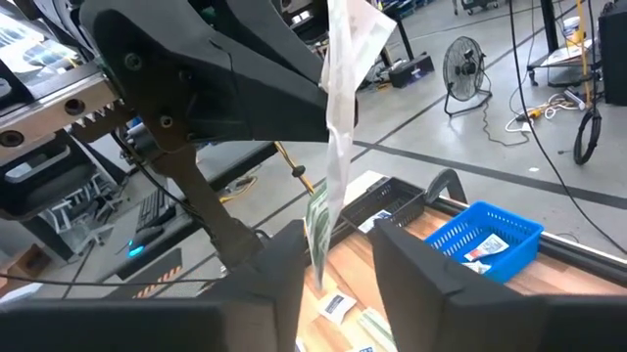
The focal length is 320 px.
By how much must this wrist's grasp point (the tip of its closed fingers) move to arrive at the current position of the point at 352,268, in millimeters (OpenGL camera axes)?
(69, -155, -499)

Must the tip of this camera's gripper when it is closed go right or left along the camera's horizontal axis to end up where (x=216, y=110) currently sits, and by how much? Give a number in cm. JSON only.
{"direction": "left", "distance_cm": 4.6}

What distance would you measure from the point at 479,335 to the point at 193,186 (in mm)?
506

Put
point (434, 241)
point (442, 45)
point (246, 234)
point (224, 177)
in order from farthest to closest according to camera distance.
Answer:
point (442, 45)
point (224, 177)
point (246, 234)
point (434, 241)

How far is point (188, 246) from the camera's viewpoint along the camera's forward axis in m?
3.10

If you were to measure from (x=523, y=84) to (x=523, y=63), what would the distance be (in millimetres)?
428

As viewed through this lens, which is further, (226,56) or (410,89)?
(410,89)

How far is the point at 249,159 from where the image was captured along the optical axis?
3.680ft

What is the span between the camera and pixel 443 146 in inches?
99.02

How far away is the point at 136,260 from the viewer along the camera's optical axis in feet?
3.29

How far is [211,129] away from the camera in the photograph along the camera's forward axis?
0.12 metres

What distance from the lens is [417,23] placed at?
5600 millimetres

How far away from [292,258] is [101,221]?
18.218 ft

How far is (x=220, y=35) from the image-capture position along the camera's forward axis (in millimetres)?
102

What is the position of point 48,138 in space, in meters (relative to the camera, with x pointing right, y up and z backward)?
(-0.093, 0.014, -0.111)

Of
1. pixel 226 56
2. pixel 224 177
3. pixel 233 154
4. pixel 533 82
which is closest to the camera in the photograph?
pixel 226 56

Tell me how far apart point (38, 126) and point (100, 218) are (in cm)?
552.1

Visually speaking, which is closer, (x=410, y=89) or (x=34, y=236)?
(x=410, y=89)

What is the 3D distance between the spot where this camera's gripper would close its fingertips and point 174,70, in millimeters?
82

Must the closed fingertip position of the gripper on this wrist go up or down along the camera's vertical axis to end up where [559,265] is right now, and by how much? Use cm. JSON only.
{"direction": "down", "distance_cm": 10.1}

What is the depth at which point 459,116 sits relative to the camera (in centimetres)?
279.4

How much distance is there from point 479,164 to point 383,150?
97.3 centimetres

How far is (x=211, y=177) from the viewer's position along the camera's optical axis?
1085 mm

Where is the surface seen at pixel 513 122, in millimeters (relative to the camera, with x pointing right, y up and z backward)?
(1497, 408, -2317)

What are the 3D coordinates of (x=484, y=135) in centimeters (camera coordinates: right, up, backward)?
(129.7, 31.8, -235.2)

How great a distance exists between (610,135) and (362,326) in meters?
2.09

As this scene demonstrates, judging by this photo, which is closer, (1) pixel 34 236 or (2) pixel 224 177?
(2) pixel 224 177
